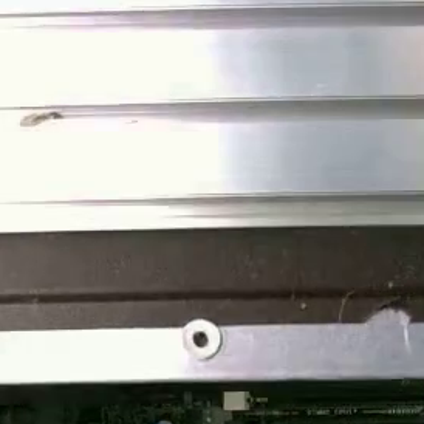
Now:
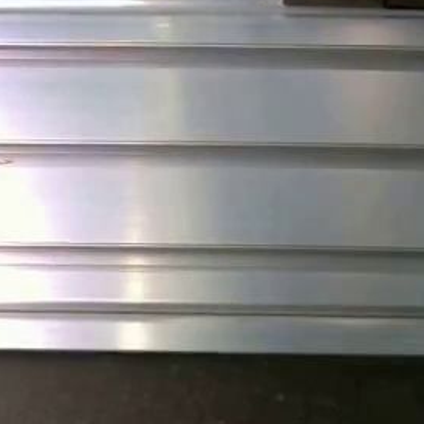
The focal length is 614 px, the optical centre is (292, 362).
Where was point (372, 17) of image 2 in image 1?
out of view
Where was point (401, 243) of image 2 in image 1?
out of view
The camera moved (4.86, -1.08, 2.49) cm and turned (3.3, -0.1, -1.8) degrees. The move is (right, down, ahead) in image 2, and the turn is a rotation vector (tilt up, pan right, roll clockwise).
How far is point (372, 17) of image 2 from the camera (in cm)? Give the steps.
In image 1: out of view, so can't triangulate
Estimated depth ≈ 23.7 cm
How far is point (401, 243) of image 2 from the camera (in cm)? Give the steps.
In image 1: out of view, so can't triangulate
Estimated depth ≈ 23.7 cm
